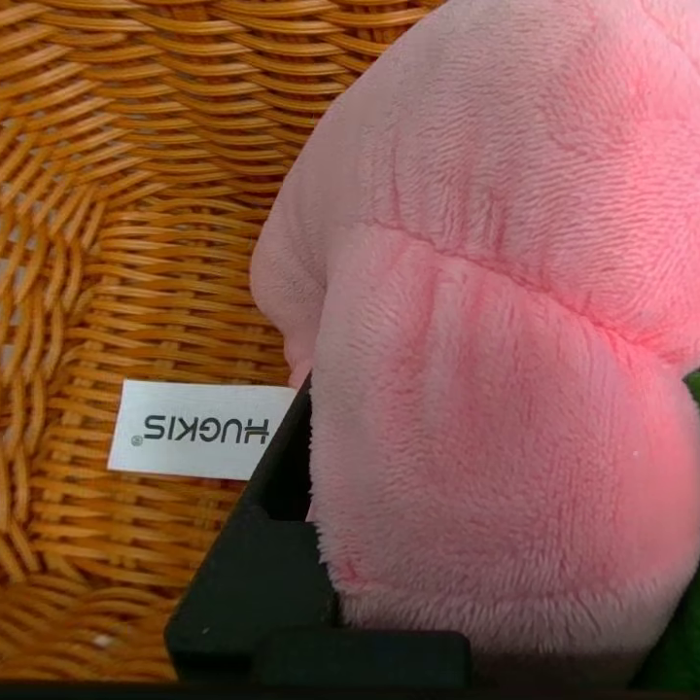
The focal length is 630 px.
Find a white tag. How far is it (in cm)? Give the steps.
Pixel: (197, 429)
Endpoints: (197, 478), (204, 384)
Span in pixels = sqrt((204 - 197)**2 + (478 - 384)**2) = 94 px
Actual span ~ 2.8 cm
Depth = focal length * actual span / span in pixels = 630 * 2.8 / 94 = 18.8 cm
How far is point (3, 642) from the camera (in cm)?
15.0
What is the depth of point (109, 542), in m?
0.182
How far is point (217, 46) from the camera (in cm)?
16.2
